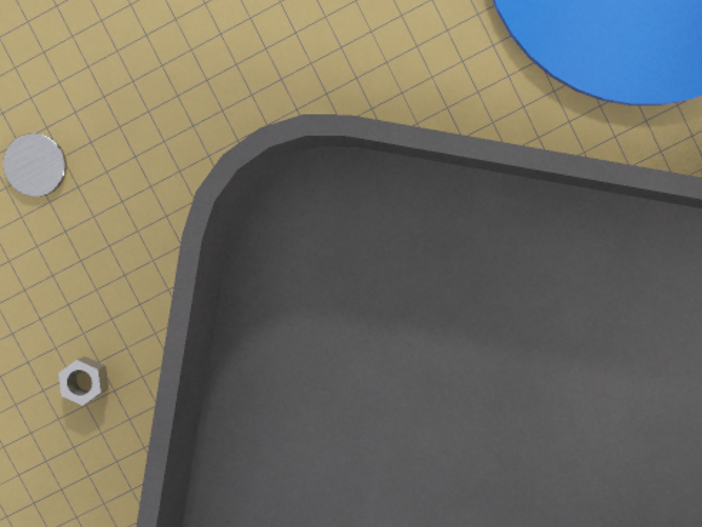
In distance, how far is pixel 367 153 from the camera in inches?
9.71

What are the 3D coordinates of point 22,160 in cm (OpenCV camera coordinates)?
(-10.4, -3.2, 25.7)

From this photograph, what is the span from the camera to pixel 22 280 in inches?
10.29

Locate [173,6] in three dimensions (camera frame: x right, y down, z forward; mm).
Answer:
(-55, -80, 253)

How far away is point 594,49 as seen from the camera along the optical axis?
23.8cm

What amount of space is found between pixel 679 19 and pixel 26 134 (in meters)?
0.205

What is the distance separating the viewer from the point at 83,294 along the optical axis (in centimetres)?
26.0

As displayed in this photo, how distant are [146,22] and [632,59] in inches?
5.94

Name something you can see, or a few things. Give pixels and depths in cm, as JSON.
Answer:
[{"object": "nut", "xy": [72, 384], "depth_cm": 25.8}, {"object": "coin", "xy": [34, 164], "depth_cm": 25.7}, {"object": "tray", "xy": [562, 393], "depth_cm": 24.5}]

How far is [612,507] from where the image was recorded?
24.6cm

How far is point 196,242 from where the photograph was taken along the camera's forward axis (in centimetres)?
22.1

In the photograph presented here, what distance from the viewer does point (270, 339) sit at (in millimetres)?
252

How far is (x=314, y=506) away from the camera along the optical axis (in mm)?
254
